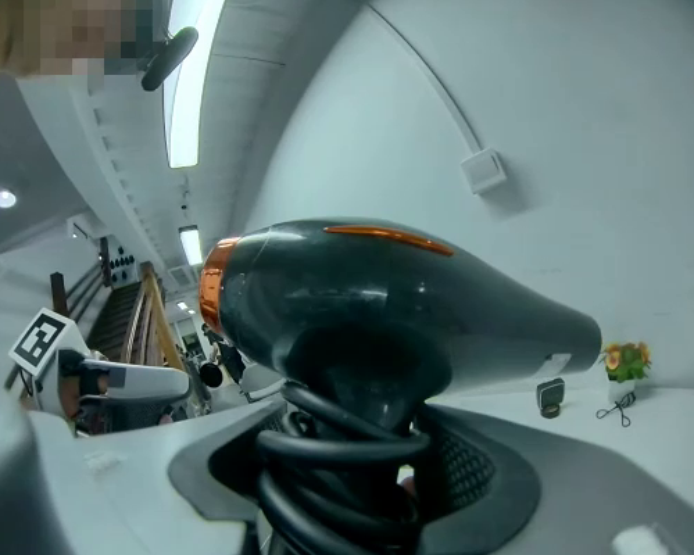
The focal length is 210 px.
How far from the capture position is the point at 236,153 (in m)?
1.62

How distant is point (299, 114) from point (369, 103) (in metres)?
0.54

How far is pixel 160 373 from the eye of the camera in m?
0.14

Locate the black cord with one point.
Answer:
[340,450]

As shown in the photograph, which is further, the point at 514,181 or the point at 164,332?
the point at 164,332

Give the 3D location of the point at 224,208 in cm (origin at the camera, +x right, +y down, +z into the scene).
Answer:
(-153.5, -88.5, 238.6)

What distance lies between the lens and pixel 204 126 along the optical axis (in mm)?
1203

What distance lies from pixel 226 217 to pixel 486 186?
298.7 cm

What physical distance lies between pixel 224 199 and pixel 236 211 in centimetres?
21.5

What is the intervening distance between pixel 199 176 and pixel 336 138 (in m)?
1.64

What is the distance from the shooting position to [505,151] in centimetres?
39.1

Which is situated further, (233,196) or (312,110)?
(233,196)

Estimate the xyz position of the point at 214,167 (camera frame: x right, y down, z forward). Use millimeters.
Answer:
(-1214, -1040, 1657)

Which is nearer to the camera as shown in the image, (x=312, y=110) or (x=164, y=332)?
(x=312, y=110)

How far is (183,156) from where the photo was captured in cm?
100.1

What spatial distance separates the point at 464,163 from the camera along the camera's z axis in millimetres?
448

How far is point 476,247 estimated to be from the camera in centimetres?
50.8

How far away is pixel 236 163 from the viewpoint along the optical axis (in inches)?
68.52
